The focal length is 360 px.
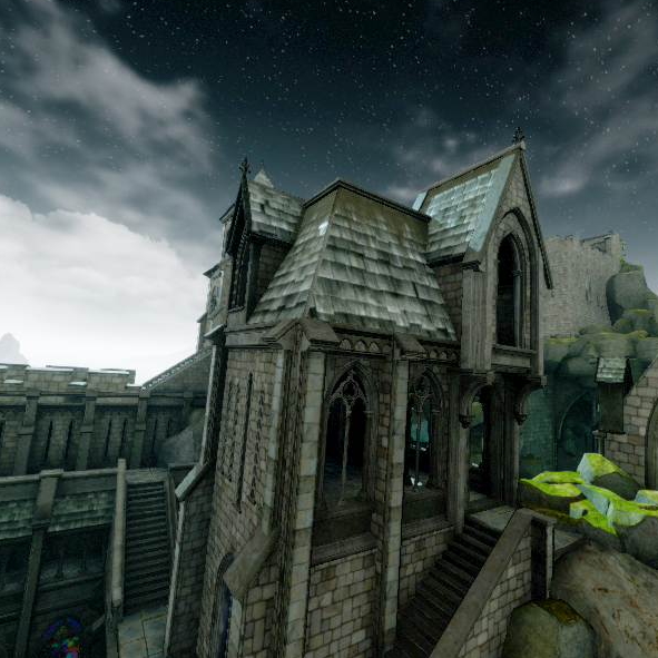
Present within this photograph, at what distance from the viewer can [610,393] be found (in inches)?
639

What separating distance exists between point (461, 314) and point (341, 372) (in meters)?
5.69

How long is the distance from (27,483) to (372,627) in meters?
18.3

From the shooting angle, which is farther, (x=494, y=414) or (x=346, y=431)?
(x=494, y=414)

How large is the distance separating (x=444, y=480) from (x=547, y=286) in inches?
371

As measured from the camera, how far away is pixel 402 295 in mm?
12887

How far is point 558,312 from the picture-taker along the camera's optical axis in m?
40.4

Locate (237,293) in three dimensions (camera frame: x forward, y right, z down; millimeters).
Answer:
(15554, -3964, -1572)

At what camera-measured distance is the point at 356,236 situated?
13055mm

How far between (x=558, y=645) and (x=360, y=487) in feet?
25.6

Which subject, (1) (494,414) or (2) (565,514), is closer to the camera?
(2) (565,514)

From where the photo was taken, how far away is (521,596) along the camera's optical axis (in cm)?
1092

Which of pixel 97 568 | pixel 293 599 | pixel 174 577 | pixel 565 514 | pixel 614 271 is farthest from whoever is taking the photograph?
pixel 614 271

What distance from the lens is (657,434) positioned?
1498 cm

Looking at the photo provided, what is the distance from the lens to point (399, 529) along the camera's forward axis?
1102 cm

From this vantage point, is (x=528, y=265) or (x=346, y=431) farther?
(x=528, y=265)

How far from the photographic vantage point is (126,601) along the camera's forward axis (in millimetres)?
16618

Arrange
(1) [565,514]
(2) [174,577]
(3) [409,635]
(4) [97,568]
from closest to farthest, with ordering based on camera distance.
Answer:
(3) [409,635]
(1) [565,514]
(2) [174,577]
(4) [97,568]

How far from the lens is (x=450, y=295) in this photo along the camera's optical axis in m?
14.0

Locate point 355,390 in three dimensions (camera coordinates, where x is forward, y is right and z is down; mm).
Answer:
(11352, 857, 1932)

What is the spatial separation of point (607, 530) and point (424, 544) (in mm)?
6258

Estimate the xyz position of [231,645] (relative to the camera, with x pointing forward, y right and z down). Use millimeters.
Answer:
(9067, -2433, 7863)

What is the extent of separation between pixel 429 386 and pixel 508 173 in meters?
9.15
